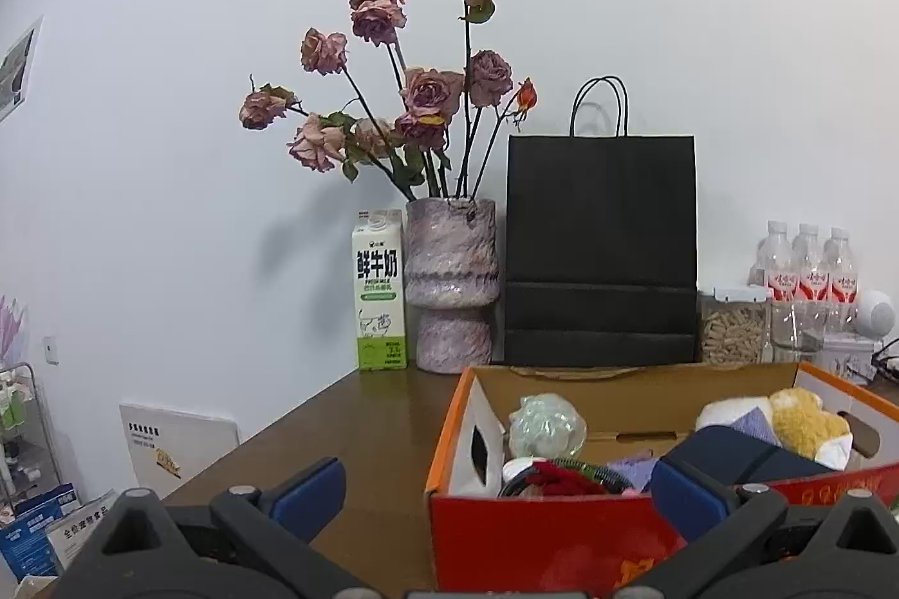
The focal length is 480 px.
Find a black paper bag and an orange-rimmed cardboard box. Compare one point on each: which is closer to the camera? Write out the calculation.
Black paper bag: at (601, 214), depth ≈ 60.8 cm
Orange-rimmed cardboard box: at (490, 542), depth ≈ 20.5 cm
Comparison: 20.5 < 60.8
Closer to the camera: orange-rimmed cardboard box
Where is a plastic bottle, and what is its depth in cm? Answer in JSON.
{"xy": [780, 275], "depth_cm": 63.4}
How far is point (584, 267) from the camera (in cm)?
62.2
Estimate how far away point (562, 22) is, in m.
0.65
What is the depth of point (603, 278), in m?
0.62
